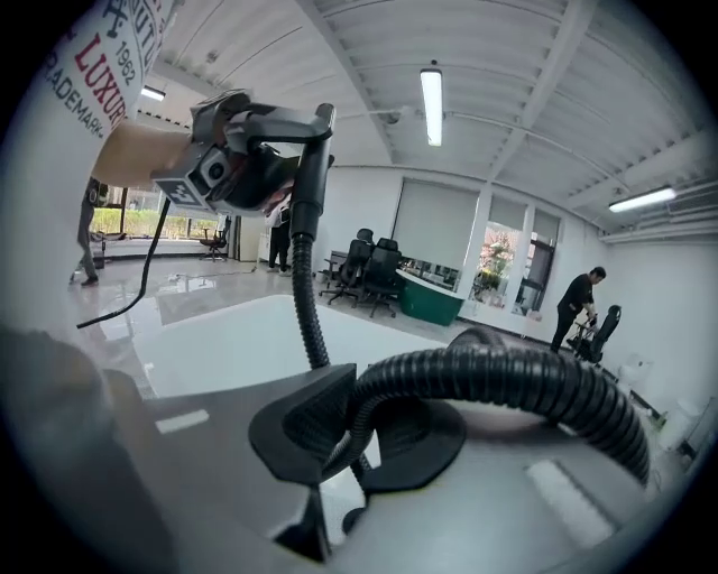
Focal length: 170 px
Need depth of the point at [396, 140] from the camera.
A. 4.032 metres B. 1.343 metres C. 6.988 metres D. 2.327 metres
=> D
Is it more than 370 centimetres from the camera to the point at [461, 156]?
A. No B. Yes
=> A
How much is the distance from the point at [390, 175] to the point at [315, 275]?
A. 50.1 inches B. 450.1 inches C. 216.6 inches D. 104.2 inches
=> D
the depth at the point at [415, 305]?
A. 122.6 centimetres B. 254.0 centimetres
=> B
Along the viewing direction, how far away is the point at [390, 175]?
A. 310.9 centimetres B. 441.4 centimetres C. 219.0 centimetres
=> A
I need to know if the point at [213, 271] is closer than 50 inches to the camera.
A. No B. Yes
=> A
